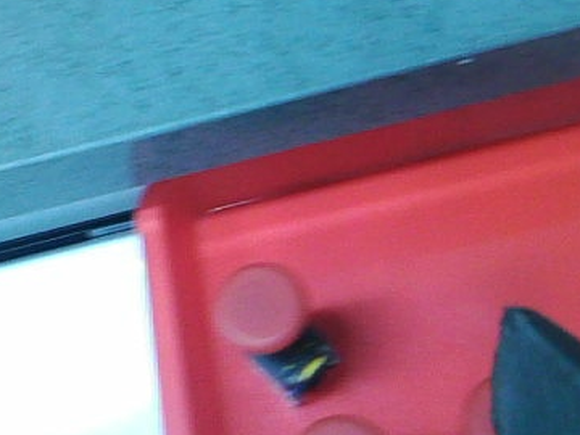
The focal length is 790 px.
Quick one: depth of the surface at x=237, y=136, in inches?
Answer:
Roughly 14.3 in.
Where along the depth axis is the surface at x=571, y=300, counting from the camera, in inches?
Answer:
The depth is 15.0 in.
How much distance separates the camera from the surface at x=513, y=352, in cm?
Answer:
Maybe 11.2 cm.
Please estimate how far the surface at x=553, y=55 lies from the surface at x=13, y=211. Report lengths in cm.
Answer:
Around 26.1 cm.
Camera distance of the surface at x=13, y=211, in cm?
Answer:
38.1 cm or so.
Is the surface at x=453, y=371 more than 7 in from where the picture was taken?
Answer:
yes
